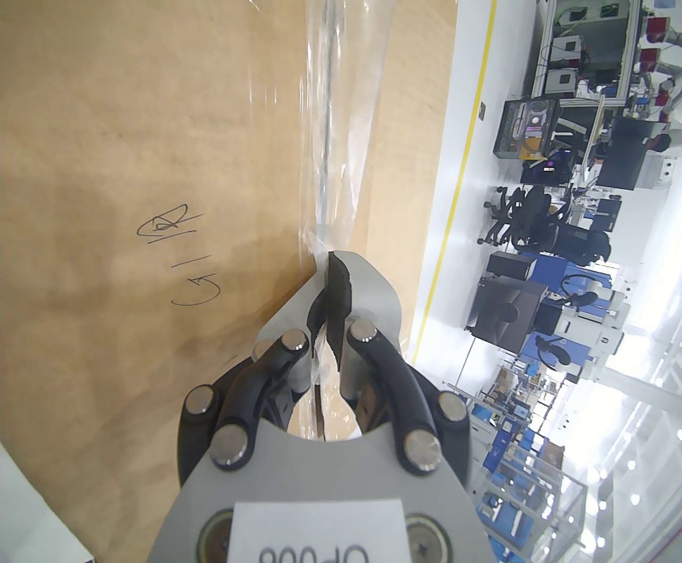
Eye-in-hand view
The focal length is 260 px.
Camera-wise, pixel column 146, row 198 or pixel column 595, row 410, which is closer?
I'd say pixel column 146, row 198.
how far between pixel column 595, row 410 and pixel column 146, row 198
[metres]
Approximately 6.91 m.
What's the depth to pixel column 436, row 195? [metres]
Somewhere near 1.80 m.
